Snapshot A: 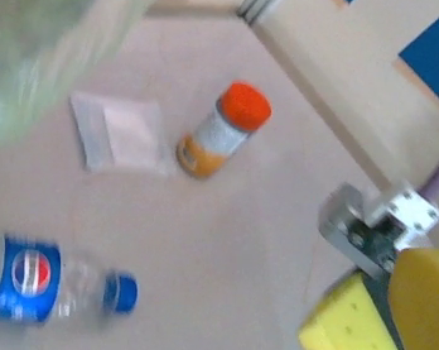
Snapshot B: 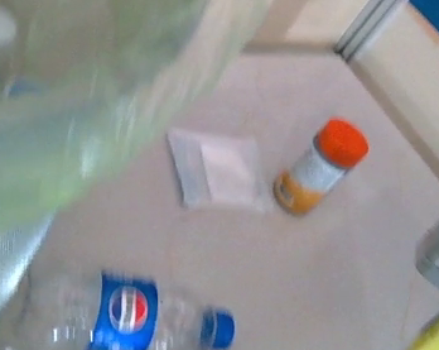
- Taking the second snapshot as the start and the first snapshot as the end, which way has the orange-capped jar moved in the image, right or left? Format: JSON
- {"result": "left"}
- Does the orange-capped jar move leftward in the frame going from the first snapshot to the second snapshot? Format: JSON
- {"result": "no"}
